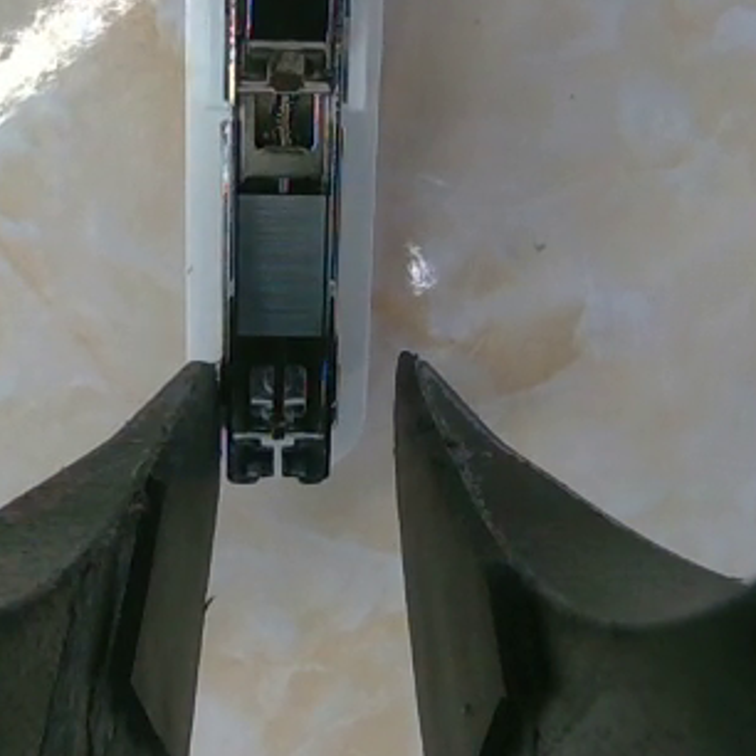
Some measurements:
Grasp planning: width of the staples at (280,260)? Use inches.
0.5 inches.
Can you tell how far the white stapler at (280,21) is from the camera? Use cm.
12.0 centimetres.
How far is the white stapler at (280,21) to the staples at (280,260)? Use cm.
3.2 centimetres.
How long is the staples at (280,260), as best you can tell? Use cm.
2.0 centimetres.
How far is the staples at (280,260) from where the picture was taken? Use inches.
5.2 inches.
